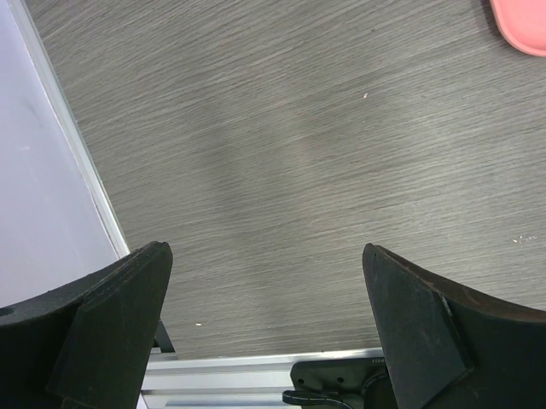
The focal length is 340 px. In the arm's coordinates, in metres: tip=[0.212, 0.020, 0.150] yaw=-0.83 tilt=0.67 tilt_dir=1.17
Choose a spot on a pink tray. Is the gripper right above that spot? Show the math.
Pink tray: at (520, 17)
Going straight down, the gripper lands at: (319, 184)
Error right in the picture ≈ 0.119 m
Error up in the picture ≈ 0.114 m
Picture right, in the arm's axes = (cos(yaw), sin(yaw)) = (cos(-0.83), sin(-0.83)) = (0.675, -0.738)
Picture up, in the arm's axes = (-sin(yaw), cos(yaw)) = (0.738, 0.675)
Move = error right × picture right + error up × picture up = 0.119 × (0.675, -0.738) + 0.114 × (0.738, 0.675) = (0.164, -0.011) m
Goal = tip + move = (0.212, 0.020) + (0.164, -0.011) = (0.376, 0.009) m
Distance to move = √(0.164² + (-0.011)²) = 0.164 m
Lined up (within 0.02 m)? 0.164 ≥ 0.02, so no
